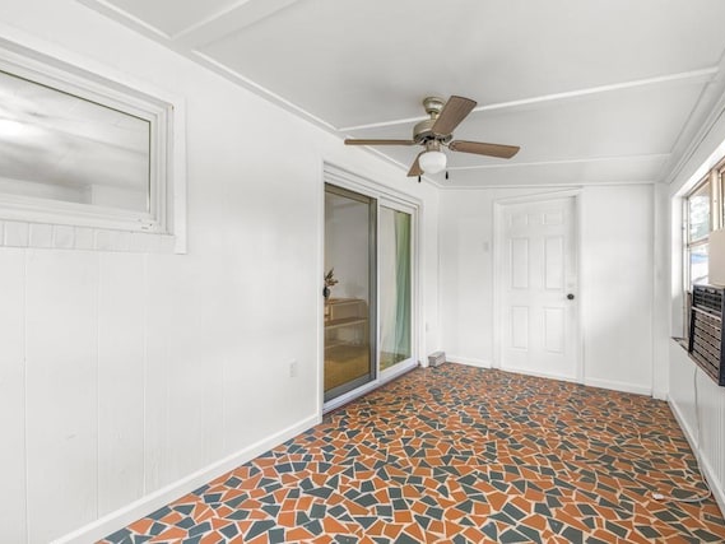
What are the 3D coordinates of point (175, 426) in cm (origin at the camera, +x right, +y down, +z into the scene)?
(-99, 82, 202)

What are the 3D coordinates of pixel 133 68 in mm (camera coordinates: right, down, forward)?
(-1099, -977, 1829)

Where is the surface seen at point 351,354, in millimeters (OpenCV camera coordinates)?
(-111, 810, 3715)

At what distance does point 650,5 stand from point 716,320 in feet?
5.47

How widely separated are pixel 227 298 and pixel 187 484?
1032mm

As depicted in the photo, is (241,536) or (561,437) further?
(561,437)

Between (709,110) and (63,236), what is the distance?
3.55m

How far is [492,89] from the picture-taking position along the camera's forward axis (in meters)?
2.23

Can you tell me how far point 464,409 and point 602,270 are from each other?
2201 millimetres

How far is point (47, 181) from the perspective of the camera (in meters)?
1.62

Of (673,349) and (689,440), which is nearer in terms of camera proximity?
(689,440)

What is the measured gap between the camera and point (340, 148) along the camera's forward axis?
3224 millimetres

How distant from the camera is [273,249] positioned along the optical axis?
2599 millimetres

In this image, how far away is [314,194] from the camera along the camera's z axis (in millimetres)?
2951

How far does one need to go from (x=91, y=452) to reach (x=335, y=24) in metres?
2.20

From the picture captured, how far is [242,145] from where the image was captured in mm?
2377

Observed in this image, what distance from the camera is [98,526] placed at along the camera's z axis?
1.73 m

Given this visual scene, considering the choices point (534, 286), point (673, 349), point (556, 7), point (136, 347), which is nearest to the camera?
point (556, 7)

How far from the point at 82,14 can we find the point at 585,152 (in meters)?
3.47

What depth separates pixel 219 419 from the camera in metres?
2.25

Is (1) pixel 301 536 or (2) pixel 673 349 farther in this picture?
(2) pixel 673 349

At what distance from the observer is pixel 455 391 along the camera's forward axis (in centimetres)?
384

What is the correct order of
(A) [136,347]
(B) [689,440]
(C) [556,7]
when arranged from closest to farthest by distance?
(C) [556,7] → (A) [136,347] → (B) [689,440]
